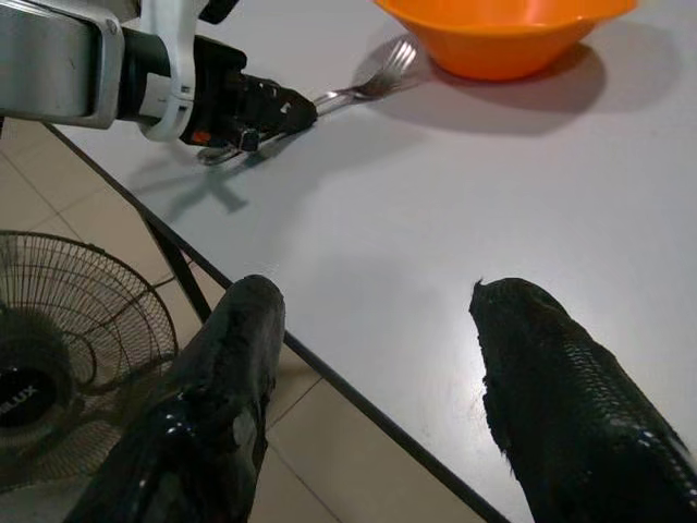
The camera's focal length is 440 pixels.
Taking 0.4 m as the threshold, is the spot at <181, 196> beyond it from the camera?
no
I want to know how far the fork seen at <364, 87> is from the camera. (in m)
0.332 m
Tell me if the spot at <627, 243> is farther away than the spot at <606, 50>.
no
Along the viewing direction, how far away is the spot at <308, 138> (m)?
0.299 m
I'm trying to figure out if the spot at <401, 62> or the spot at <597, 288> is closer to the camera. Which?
the spot at <597, 288>
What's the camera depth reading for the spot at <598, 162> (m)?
0.255 m
